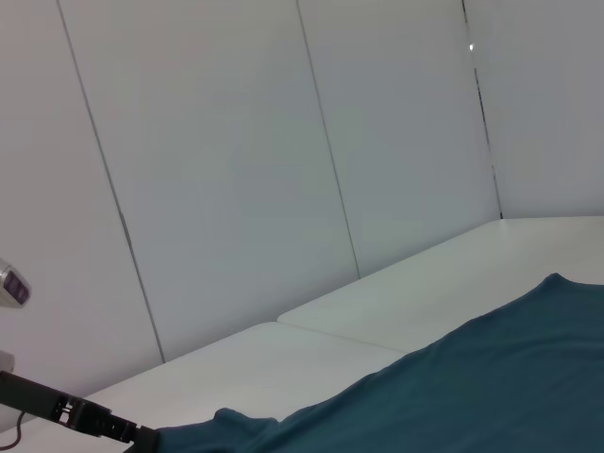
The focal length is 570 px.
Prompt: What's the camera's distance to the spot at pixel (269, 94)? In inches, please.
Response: 41.3 in

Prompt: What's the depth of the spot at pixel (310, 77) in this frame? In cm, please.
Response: 109.3 cm

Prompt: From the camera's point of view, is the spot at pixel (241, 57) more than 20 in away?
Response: yes

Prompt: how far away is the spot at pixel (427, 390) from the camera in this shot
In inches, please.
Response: 21.9 in

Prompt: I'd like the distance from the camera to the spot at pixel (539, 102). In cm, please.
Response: 118.4 cm

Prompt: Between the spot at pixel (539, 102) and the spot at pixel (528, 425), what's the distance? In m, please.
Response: 0.891 m

